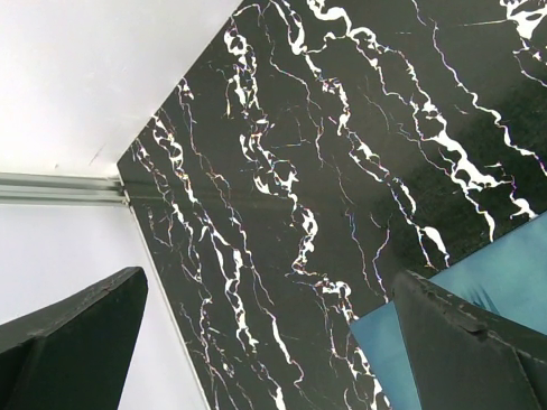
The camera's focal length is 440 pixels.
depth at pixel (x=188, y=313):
55.2 centimeters
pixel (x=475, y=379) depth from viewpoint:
9.1 centimeters
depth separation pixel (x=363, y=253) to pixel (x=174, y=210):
17.1 centimeters
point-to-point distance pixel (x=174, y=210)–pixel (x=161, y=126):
11.6 centimeters
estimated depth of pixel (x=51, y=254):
56.8 centimeters
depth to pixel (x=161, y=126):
59.4 centimeters
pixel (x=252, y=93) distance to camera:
49.3 centimeters
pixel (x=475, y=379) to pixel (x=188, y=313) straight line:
49.6 centimeters
